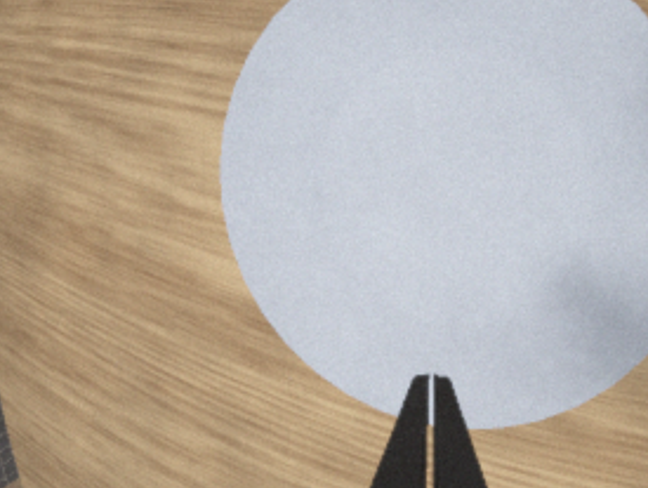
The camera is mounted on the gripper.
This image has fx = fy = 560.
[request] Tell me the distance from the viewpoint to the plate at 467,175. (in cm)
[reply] 19.8
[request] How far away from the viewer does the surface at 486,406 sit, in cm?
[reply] 20.5
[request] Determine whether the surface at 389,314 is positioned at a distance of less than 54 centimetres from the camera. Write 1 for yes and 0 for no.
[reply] 1
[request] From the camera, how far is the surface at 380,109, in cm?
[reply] 20.6
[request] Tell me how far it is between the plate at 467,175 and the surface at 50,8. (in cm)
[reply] 25.5
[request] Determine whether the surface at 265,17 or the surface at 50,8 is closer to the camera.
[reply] surface at 265,17
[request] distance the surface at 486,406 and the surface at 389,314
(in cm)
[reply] 5.3
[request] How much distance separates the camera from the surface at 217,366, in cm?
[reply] 28.3
